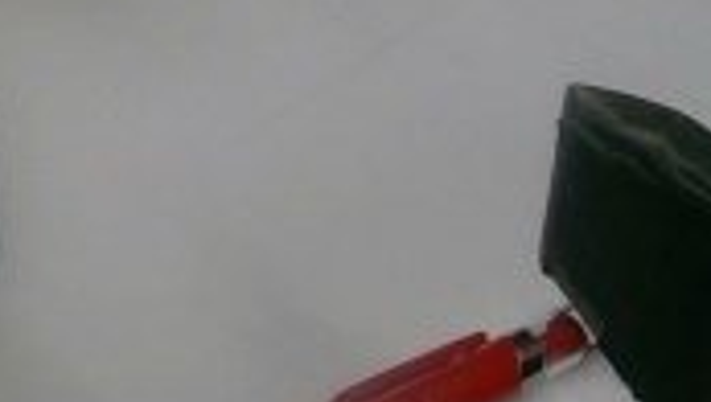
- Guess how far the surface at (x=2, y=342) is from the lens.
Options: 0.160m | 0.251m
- 0.160m
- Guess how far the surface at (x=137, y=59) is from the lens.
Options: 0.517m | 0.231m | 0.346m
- 0.231m
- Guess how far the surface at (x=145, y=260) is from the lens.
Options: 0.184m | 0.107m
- 0.184m
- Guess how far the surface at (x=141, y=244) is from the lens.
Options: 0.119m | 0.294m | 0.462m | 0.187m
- 0.187m
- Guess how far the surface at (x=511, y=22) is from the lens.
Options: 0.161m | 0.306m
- 0.306m
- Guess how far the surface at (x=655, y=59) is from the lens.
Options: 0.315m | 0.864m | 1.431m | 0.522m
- 0.315m
